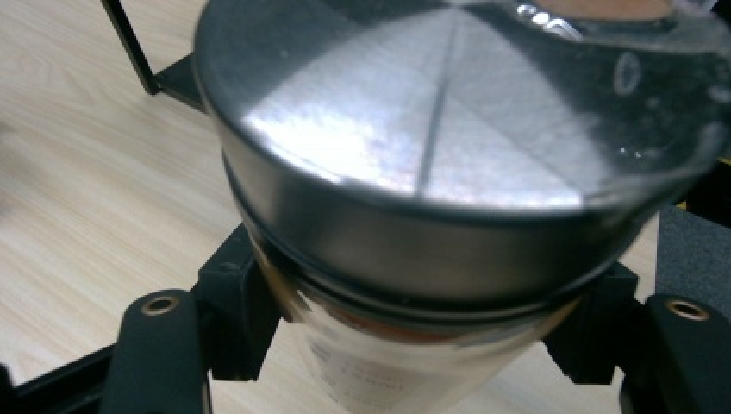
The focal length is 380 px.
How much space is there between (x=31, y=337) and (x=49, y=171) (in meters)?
0.15

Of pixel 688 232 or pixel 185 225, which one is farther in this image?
pixel 688 232

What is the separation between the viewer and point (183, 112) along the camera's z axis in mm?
372

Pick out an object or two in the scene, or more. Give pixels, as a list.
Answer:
- brushed metal lid (449, 130)

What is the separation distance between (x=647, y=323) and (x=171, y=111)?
40.9 cm

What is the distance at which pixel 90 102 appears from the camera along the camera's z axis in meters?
0.37

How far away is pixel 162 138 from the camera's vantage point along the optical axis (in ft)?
1.15

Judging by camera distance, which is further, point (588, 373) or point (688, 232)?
point (688, 232)

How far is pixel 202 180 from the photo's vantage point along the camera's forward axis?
32.4cm

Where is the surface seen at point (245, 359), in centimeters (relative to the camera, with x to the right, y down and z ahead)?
(-2.4, 3.1, 7.5)

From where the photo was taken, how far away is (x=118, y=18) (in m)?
0.32

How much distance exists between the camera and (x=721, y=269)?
1.15 m

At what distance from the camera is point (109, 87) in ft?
1.27

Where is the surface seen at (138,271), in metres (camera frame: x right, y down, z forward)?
(-0.163, 0.047, 0.269)

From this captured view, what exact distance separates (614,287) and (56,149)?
1.379ft

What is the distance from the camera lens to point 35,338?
0.24 metres

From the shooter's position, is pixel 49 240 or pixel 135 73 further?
pixel 135 73

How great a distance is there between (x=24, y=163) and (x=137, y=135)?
8.8 cm
